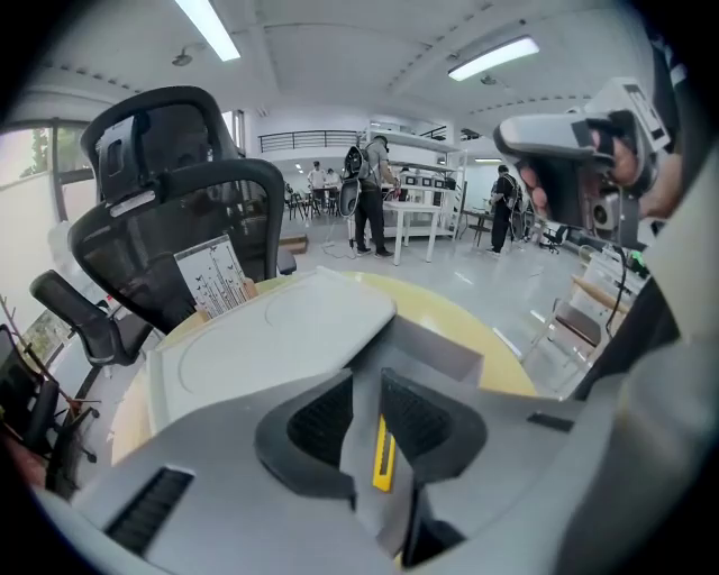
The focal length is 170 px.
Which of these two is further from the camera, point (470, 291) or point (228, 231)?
point (470, 291)

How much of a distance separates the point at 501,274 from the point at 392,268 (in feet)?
5.294

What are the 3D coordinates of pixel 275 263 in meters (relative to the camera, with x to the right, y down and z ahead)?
(-0.224, -0.062, 0.413)

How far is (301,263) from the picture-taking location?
2297 mm

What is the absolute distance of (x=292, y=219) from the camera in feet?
13.088

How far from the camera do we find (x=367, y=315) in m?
0.177

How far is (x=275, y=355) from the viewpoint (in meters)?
0.133

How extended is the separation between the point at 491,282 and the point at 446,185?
2099 millimetres

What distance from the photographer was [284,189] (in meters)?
0.309

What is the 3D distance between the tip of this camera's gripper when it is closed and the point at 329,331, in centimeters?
6.2

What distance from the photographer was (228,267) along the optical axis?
23.5 centimetres

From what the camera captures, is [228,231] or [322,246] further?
[322,246]

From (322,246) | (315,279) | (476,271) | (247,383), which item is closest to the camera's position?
(247,383)

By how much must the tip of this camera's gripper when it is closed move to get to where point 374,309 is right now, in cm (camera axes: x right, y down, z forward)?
(0.7, -2.9, 7.4)

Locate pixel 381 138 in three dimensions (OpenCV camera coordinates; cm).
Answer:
(25.2, -188.5, 173.9)

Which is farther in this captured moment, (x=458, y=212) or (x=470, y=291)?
(x=458, y=212)

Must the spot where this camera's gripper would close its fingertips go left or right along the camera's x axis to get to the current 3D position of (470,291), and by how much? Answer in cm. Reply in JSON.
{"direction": "right", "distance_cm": 119.6}

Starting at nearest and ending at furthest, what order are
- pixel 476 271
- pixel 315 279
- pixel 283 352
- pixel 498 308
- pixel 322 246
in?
pixel 283 352, pixel 315 279, pixel 498 308, pixel 476 271, pixel 322 246

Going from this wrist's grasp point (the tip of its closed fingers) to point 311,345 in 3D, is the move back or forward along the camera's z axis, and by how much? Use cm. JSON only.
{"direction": "forward", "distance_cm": 3.4}

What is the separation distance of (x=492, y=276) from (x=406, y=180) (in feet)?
6.733

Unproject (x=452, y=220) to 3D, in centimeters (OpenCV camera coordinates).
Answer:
(203.1, -149.2, 339.9)

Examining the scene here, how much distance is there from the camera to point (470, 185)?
14.696ft

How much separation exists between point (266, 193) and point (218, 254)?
0.150 meters

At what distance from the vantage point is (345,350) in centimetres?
14.1

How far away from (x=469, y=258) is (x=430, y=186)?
147.4 centimetres

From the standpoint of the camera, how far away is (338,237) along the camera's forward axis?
320.2 cm

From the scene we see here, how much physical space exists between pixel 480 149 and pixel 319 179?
15.793 ft
